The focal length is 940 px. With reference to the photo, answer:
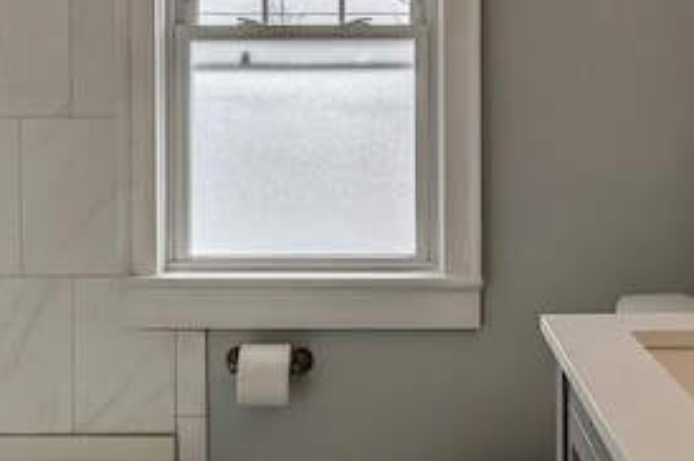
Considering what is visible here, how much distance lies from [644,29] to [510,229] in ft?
1.90

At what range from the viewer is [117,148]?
2.29 meters

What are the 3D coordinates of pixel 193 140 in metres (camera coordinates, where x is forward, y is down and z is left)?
(2.36, -0.23, 0.37)

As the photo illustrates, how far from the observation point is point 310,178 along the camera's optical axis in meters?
2.35

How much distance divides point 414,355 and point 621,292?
520 millimetres

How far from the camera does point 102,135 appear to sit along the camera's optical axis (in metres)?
2.31

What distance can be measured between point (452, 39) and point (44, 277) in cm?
113

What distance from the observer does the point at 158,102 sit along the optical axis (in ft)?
7.46

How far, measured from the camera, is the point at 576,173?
2.22 metres

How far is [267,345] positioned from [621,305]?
83 cm

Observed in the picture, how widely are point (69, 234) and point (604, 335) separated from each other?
1.48 meters

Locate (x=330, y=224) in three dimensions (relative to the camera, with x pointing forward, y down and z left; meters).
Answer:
(2.36, -0.02, 0.04)

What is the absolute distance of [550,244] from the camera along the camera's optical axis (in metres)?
2.24

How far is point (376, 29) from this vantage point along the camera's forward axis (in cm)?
228

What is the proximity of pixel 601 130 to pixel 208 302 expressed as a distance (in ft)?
3.34

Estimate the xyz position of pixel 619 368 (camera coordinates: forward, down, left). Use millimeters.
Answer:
(1105, 161, -321)

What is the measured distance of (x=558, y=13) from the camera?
218 cm

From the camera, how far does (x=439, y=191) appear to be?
7.42 ft
